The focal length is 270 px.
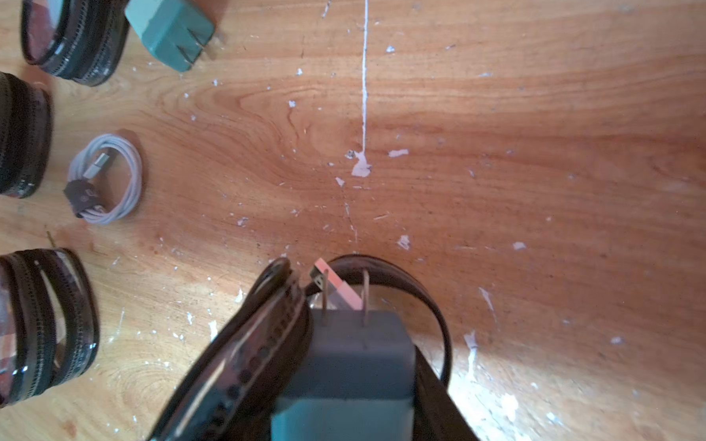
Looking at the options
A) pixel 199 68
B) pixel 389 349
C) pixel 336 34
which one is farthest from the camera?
pixel 199 68

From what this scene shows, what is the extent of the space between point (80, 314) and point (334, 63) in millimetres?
255

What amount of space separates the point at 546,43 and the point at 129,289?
0.297 meters

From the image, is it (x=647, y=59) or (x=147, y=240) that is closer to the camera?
(x=647, y=59)

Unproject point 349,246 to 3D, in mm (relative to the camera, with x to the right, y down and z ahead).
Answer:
(-2, 13, 146)

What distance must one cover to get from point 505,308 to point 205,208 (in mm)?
183

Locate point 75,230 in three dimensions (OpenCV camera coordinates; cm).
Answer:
(-24.1, 0.8, 22.2)

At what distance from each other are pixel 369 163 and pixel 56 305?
25.0 cm

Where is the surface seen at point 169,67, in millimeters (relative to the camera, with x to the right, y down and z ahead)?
(-137, -107, 190)

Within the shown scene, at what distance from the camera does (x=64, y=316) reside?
0.630ft

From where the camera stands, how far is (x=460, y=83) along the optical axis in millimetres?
128

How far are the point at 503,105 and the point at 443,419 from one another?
0.120 meters

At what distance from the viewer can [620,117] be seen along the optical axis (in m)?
0.110

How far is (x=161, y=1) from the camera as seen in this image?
155mm

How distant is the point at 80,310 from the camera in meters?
0.200

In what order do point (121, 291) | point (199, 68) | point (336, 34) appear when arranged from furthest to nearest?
point (121, 291)
point (199, 68)
point (336, 34)

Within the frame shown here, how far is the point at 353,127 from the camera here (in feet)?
0.476

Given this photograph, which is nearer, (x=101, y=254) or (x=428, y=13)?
(x=428, y=13)

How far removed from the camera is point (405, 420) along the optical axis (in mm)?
75

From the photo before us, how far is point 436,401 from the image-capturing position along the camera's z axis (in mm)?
71

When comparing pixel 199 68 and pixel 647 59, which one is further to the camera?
pixel 199 68

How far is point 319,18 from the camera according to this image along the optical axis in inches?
5.96

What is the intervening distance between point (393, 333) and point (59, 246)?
12.29 inches
